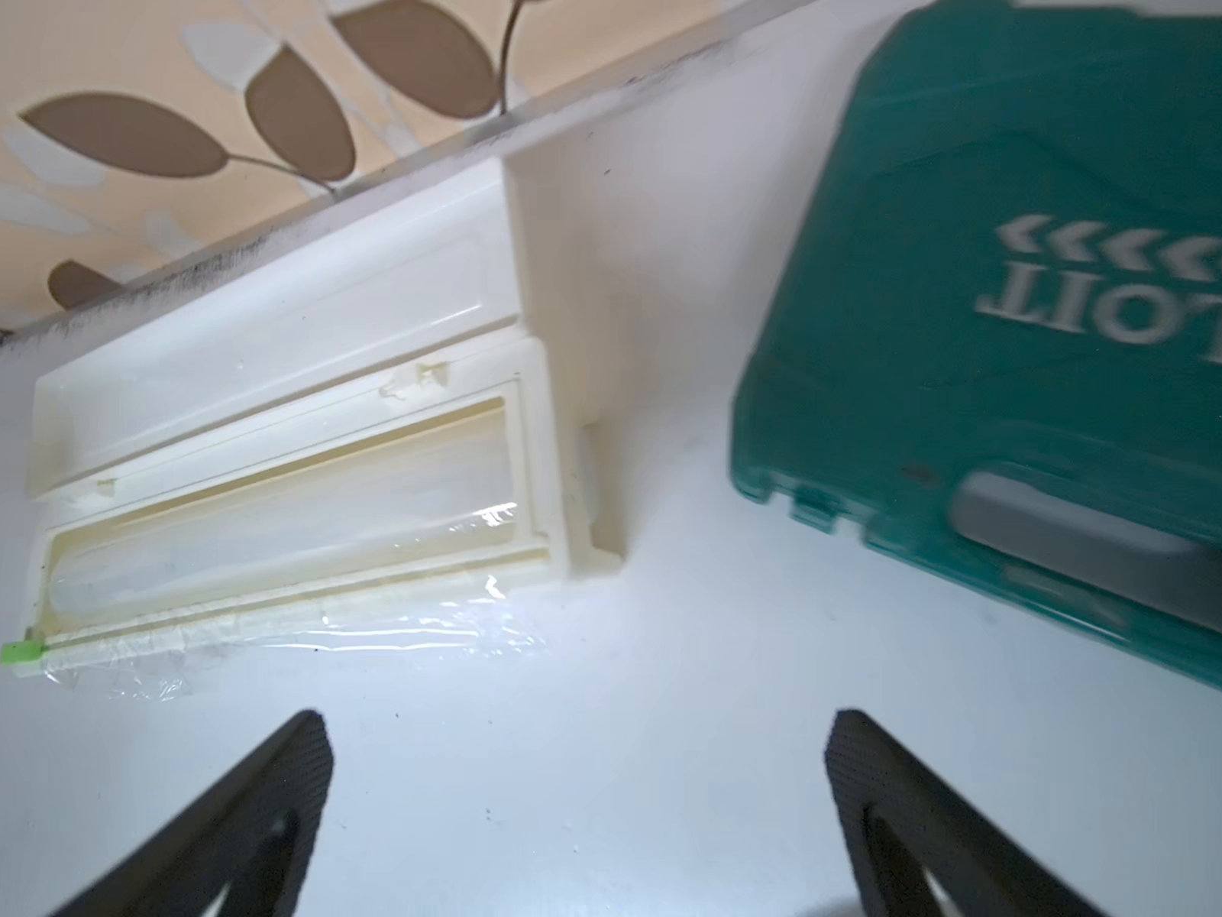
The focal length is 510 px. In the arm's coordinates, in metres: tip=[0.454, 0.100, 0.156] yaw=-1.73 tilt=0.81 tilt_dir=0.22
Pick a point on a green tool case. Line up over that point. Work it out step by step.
Green tool case: pixel (1057, 316)
Where the gripper would land: (690, 668)
Error right in the image ≈ 0.127 m
Error up in the image ≈ 0.104 m
Image right, in the arm's axes = (cos(yaw), sin(yaw)) = (cos(-1.73), sin(-1.73)) = (-0.159, -0.987)
Image up, in the arm's axes = (-sin(yaw), cos(yaw)) = (0.987, -0.159)
Move = error right × image right + error up × image up = 0.127 × (-0.159, -0.987) + 0.104 × (0.987, -0.159) = (0.082, -0.142) m
Goal = tip + move = (0.454, 0.100) + (0.082, -0.142) = (0.536, -0.042) m
Length of the move = √(0.082² + (-0.142)²) = 0.164 m
Already lined up (within 0.02 m)? 0.164 ≥ 0.02, so no
